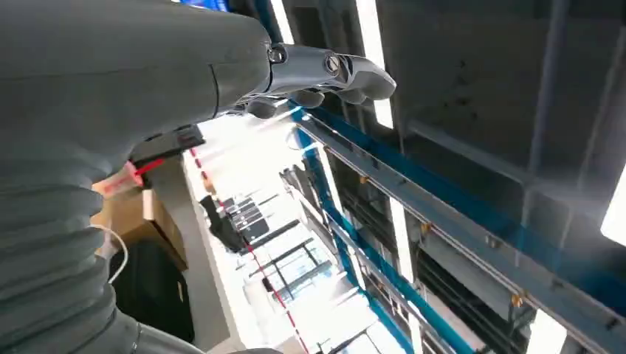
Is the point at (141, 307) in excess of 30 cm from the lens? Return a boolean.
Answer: True
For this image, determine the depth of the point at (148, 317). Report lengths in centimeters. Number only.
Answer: 62.7
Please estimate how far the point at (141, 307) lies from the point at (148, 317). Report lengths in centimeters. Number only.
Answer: 2.8
